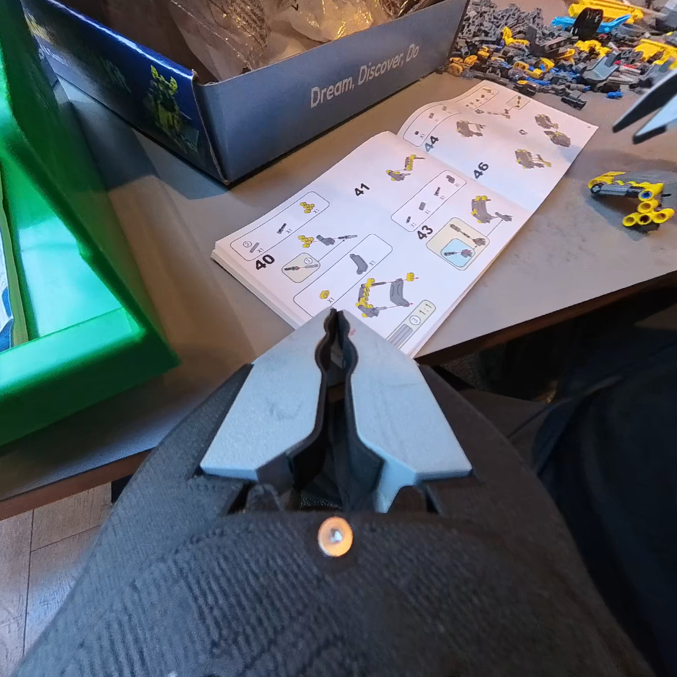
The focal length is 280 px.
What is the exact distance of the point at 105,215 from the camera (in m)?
0.127

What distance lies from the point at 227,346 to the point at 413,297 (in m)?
0.104

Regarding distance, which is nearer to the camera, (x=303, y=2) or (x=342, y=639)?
(x=342, y=639)

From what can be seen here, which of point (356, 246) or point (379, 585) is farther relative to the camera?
point (356, 246)

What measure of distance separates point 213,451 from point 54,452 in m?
0.100

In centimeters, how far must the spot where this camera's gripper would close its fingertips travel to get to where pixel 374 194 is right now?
9.5

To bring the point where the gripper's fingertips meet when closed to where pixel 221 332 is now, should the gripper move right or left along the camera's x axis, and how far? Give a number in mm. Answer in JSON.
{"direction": "left", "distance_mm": 60}

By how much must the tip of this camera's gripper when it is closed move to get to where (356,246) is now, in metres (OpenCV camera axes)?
(0.011, -0.041, 0.020)

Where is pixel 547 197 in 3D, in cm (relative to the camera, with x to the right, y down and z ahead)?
(16.4, -11.1, 22.3)

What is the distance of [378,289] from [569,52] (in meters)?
0.438

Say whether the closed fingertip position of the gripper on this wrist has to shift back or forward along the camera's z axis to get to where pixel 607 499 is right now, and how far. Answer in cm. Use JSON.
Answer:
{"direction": "forward", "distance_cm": 2.6}

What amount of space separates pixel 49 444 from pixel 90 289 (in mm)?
77

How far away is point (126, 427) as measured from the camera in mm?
122

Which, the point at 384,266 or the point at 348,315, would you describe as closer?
the point at 348,315

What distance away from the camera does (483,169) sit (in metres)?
0.219

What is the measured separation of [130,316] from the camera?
3.29 inches

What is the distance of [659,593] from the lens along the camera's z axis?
0.459ft

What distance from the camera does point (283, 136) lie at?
203 mm

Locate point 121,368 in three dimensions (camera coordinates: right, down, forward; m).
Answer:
(-0.072, 0.010, 0.094)

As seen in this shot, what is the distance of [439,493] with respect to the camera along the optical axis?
0.060 meters

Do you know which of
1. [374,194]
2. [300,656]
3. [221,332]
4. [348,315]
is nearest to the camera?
[300,656]

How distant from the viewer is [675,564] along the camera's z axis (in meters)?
0.139

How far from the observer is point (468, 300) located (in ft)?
0.556

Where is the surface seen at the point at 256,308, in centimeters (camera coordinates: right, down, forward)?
(-4.5, -1.6, 15.5)

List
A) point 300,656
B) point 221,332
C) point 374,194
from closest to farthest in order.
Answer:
1. point 300,656
2. point 221,332
3. point 374,194

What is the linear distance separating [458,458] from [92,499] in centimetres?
93.0

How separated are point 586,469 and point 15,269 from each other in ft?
1.210
